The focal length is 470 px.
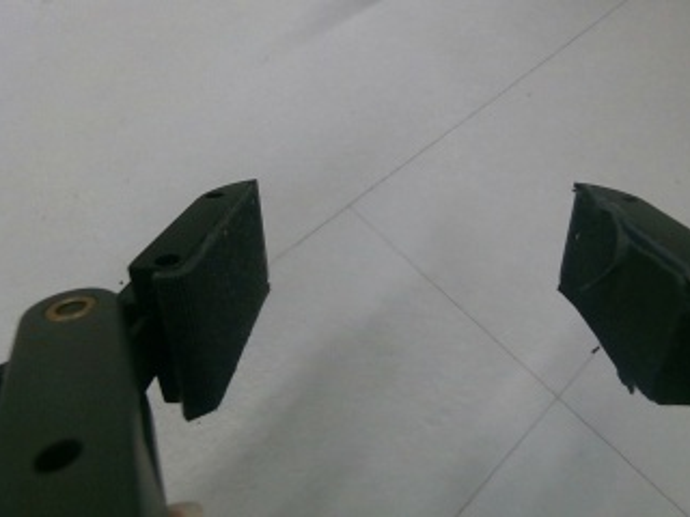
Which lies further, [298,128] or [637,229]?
[298,128]

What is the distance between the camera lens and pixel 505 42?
0.675ft

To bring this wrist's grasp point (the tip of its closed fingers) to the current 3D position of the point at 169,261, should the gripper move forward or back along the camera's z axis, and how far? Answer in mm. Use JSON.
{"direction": "back", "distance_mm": 24}

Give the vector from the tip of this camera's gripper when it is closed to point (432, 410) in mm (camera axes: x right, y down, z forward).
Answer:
(12, 49, 27)

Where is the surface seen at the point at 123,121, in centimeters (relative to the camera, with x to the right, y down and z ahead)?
(-8.8, -5.5, 19.5)

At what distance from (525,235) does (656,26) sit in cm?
13.6

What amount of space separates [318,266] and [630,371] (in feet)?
0.327

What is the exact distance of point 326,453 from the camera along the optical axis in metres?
0.130

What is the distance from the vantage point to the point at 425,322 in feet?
0.484

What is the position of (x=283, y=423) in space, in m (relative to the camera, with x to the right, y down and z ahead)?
(-0.017, 0.047, 0.135)

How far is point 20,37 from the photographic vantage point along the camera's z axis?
0.730ft

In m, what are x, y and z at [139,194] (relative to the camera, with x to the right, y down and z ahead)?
(-0.074, -0.023, 0.176)

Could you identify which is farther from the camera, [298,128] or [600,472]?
[298,128]

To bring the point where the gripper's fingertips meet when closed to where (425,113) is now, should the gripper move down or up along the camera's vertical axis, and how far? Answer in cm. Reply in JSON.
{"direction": "up", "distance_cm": 5.6}

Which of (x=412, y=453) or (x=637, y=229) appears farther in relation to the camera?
(x=412, y=453)

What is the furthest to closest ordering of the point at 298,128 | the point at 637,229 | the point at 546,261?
the point at 298,128, the point at 546,261, the point at 637,229

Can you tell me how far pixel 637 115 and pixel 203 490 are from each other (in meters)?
0.204

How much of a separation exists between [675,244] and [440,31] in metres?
0.175

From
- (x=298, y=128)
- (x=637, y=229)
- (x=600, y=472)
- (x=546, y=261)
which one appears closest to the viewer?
(x=637, y=229)

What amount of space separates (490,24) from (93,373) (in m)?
0.215

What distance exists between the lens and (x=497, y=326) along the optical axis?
5.73 inches

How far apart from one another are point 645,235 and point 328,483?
0.099 m

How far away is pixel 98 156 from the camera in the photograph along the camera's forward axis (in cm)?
18.6

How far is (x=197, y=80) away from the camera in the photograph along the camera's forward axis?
20.6 centimetres

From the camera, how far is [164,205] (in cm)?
17.4

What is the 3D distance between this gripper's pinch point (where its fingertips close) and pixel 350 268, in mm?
53

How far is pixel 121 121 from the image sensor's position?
0.639 ft
